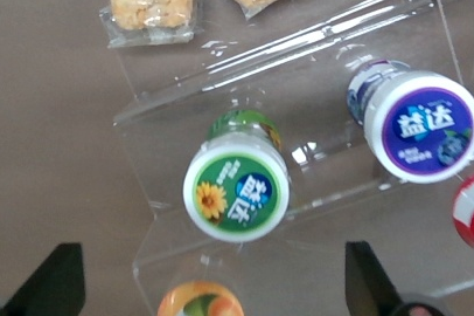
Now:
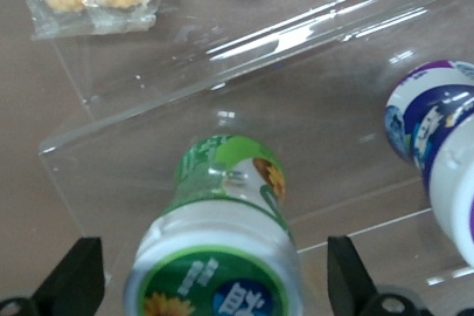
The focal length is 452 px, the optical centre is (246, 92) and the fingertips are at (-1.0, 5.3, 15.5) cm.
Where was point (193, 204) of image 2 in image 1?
[223, 135]
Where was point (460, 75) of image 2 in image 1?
[391, 66]
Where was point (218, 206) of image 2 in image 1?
[239, 135]
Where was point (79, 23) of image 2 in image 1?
[140, 37]
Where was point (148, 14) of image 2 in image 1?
[188, 31]
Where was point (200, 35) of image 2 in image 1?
[222, 48]
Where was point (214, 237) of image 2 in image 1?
[237, 148]
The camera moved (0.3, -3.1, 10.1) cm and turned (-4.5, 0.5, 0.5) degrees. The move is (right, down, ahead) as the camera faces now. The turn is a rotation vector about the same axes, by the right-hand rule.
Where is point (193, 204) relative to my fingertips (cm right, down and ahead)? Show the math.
Same point in image 1: (223, 135)
Lens distortion: small
Without the rotation = (223, 135) rotated by (4.5, -0.5, -0.5) degrees = (219, 100)
Disparity in y = 100 - 204 = -104 px
Pixels from centre = 100 - 92 = 8 px
Depth = (focal length × move down - pixels from centre × move ahead) / disparity = (452 × (-3.1) - 8 × 10.1) / (-104) = (-1401.2 - 80.8) / (-104) = -1482 / (-104) = 14.2 cm
Right of the camera = (x - centre x) × depth / focal length = (193 - 246) × 14.2 / 452 = -1.7 cm
Down from the camera = (y - centre y) × depth / focal length = (204 - 92) × 14.2 / 452 = 3.5 cm
Offset = (right, down, depth) - fingertips = (-1.7, 3.5, 14.2) - (-1.0, 5.3, 15.5) = (-0.7, -1.8, -1.3) cm
Between the fingers? no
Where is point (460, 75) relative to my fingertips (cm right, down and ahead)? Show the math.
Same point in image 1: (391, 66)
Lens distortion: small
Without the rotation = (391, 66) rotated by (4.5, -0.5, -0.5) degrees = (387, 29)
Disparity in x = 387 - 460 = -73 px
Pixels from centre = 387 - 246 = 141 px
Depth = (focal length × move right - pixels from centre × move ahead) / disparity = (452 × 0.3 - 141 × 10.1) / (-73) = (135.6 - 1424.1) / (-73) = -1288.5 / (-73) = 17.7 cm
Right of the camera = (x - centre x) × depth / focal length = (460 - 246) × 17.7 / 452 = 8.4 cm
Down from the camera = (y - centre y) × depth / focal length = (75 - 92) × 17.7 / 452 = -0.7 cm
Offset = (right, down, depth) - fingertips = (8.4, -0.7, 17.7) - (-1.0, 5.3, 15.5) = (9.4, -6.0, 2.2) cm
Between the fingers? no
